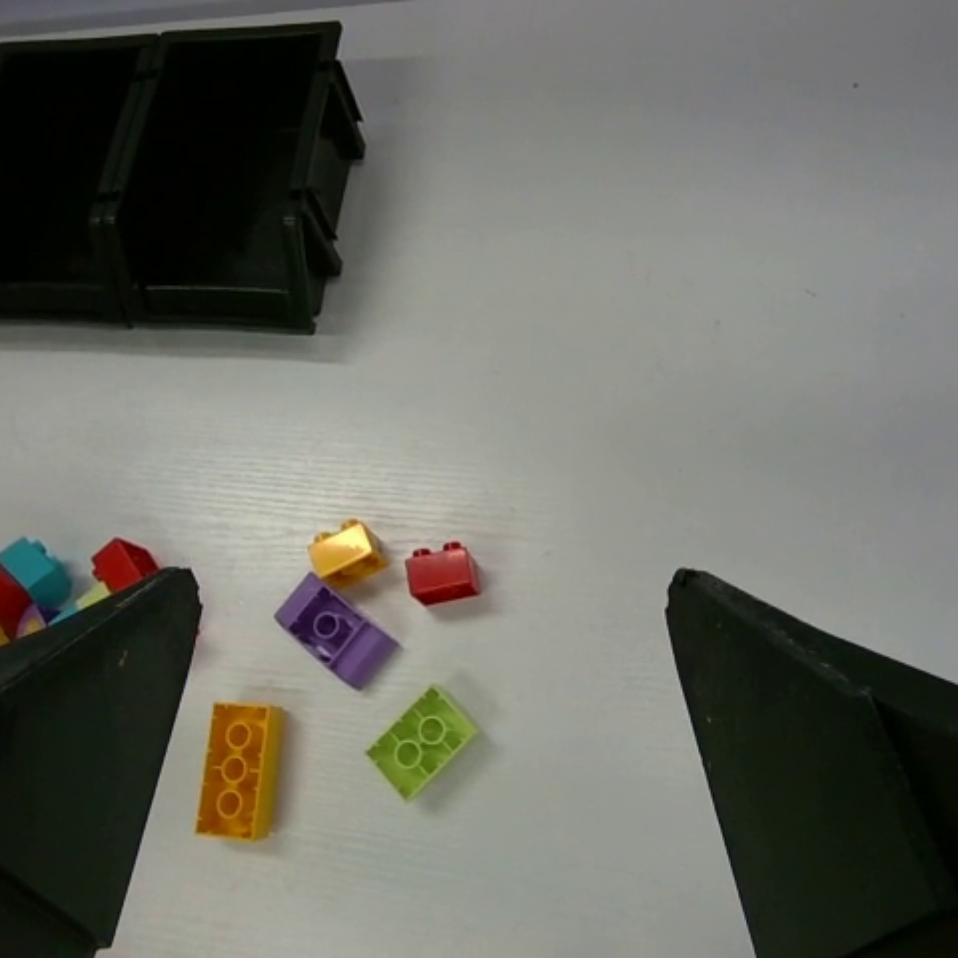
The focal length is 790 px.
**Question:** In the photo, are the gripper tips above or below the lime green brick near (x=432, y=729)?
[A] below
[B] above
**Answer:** B

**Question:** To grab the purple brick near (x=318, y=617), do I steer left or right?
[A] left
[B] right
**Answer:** A

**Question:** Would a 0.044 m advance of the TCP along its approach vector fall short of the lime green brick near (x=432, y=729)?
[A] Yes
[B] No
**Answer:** A

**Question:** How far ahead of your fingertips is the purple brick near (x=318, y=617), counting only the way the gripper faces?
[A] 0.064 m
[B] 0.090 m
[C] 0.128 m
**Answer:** C

